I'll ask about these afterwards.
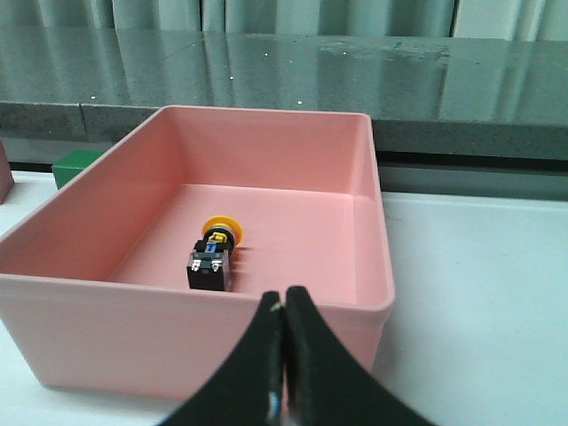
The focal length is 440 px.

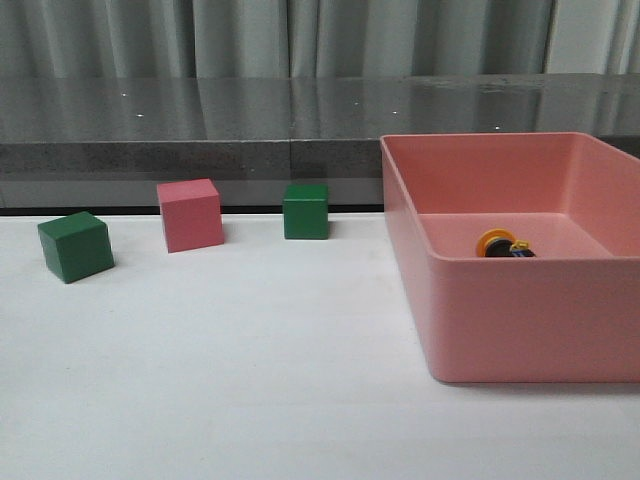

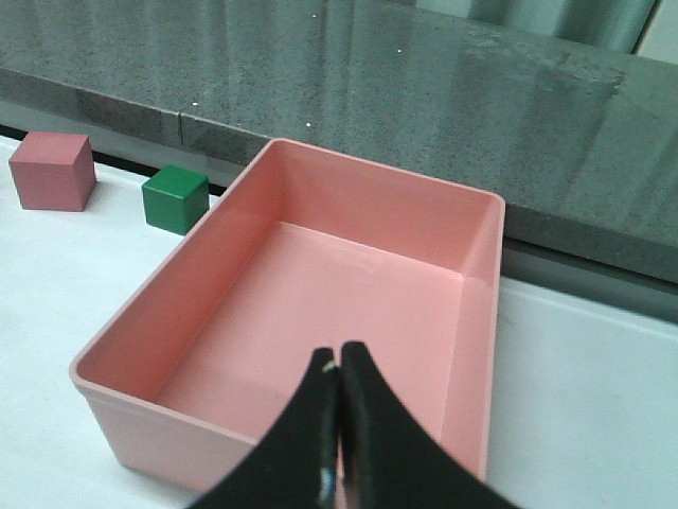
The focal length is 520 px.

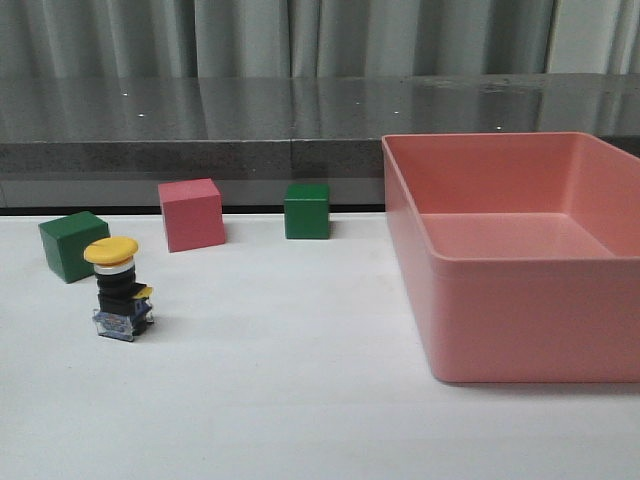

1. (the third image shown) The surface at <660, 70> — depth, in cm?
Around 92.5 centimetres.
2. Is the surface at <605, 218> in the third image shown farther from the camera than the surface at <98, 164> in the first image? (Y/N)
Y.
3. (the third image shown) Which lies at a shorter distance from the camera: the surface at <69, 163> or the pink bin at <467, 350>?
The pink bin at <467, 350>.
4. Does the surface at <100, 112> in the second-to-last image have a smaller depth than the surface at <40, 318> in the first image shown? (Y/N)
N.
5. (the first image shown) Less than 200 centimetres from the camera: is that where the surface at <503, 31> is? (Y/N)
Y.
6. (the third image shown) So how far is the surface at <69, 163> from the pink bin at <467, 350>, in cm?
Around 41.9 centimetres.
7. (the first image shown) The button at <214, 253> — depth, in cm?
Around 35.4 centimetres.
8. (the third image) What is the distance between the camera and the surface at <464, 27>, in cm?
Around 96.8 centimetres.
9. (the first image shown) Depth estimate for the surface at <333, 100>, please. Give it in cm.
Around 56.4 centimetres.
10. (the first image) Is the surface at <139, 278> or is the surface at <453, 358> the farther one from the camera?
The surface at <139, 278>.
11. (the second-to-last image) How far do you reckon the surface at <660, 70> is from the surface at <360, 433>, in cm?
Around 107.0 centimetres.
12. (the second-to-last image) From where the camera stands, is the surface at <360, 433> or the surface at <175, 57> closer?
The surface at <360, 433>.
